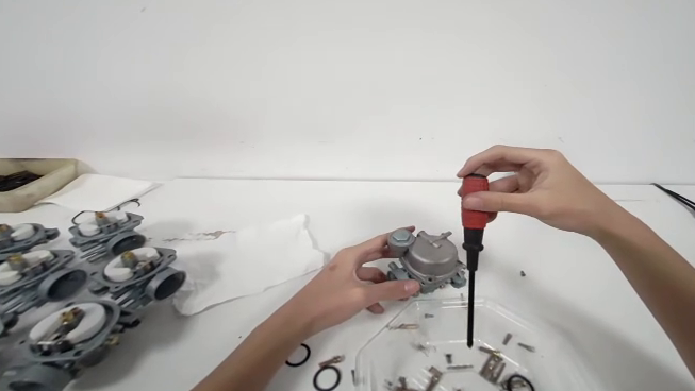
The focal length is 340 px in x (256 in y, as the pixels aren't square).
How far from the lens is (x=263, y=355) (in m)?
0.33

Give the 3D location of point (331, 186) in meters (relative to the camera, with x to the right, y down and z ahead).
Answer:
(-0.026, -0.022, 0.603)

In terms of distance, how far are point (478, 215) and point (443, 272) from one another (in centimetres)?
10.8

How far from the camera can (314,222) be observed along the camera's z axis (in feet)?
1.78

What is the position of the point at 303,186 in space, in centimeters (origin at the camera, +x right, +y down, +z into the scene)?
(-7.3, -2.3, 61.8)

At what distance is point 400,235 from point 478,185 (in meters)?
0.13

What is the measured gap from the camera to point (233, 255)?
0.50 metres

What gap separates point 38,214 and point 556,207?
715 millimetres

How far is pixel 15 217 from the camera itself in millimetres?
618

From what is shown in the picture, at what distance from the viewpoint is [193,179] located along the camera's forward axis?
2.221 feet

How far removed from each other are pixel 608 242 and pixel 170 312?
0.43m

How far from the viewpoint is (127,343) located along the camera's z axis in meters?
0.42

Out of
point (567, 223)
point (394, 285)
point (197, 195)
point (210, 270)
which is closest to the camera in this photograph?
point (567, 223)

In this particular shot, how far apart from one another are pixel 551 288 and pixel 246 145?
672mm

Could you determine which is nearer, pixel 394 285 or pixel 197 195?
pixel 394 285

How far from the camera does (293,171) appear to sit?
65.6cm

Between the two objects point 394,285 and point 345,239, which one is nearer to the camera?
point 394,285

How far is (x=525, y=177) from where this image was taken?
297 mm

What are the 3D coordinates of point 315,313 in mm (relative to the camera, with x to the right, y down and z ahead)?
(-24, 127, 345)

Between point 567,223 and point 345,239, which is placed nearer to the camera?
point 567,223

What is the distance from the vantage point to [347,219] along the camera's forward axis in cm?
53.9

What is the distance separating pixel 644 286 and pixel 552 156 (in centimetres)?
14.2

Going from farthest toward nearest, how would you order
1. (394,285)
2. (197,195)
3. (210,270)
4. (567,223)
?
(197,195) > (210,270) > (394,285) > (567,223)
